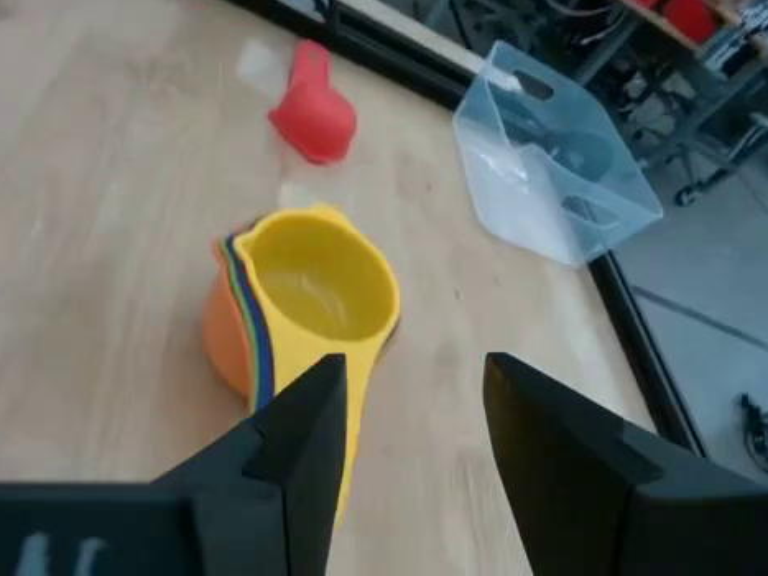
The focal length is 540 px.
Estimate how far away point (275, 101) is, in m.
0.391
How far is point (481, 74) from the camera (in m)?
0.489
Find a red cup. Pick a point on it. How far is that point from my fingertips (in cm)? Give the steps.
Where the fingertips would meet: pixel (413, 374), depth ≈ 10.9 cm
Red cup: pixel (313, 119), depth ≈ 36.4 cm
Forward = object depth − fingertip depth = 36.4 − 10.9 = 25.5 cm
Right of the fingertips ≈ -4.4 cm
Down from the fingertips ≈ -13.0 cm
Distance = √(forward² + right² + down²) = √(25.5² + (-4.4)² + (-13.0)²) = 29.0 cm
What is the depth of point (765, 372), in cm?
248.0
